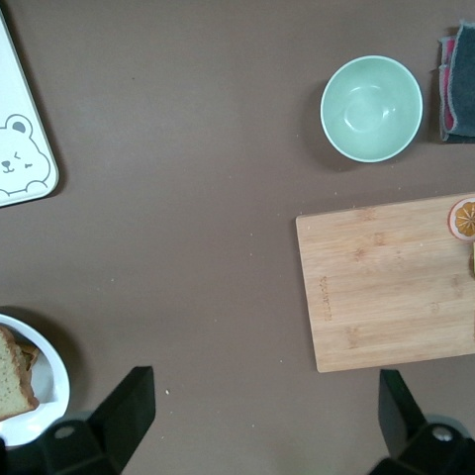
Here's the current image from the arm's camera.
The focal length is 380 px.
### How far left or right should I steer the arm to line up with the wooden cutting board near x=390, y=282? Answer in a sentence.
The left/right displacement of the wooden cutting board near x=390, y=282 relative to the tool tip is 14.8 cm right.

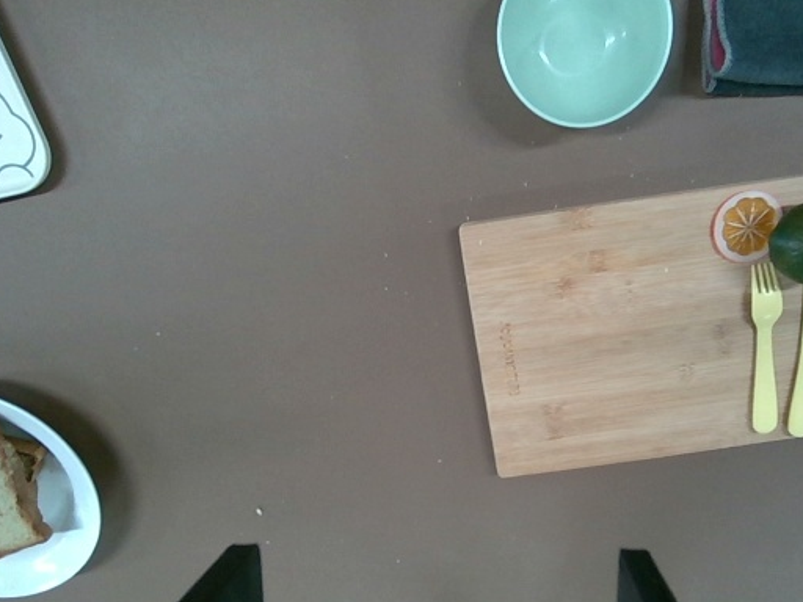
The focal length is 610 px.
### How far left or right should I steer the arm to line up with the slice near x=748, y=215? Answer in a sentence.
The left/right displacement of the slice near x=748, y=215 relative to the tool tip is 22.6 cm right.

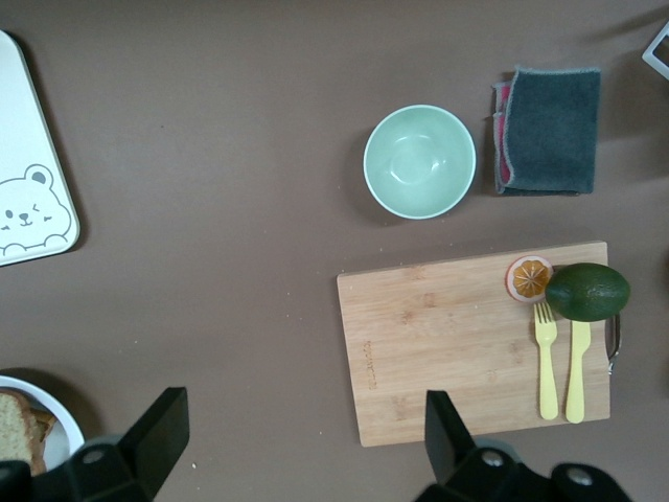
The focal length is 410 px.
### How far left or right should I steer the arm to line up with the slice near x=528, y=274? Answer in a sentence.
The left/right displacement of the slice near x=528, y=274 relative to the tool tip is 24.6 cm right.

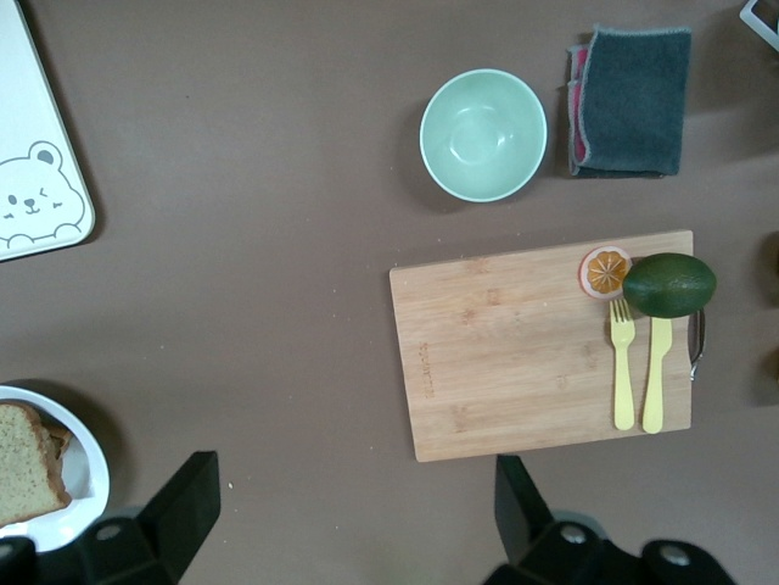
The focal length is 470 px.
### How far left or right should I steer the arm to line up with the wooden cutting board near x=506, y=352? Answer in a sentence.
The left/right displacement of the wooden cutting board near x=506, y=352 relative to the tool tip is 14.4 cm right.

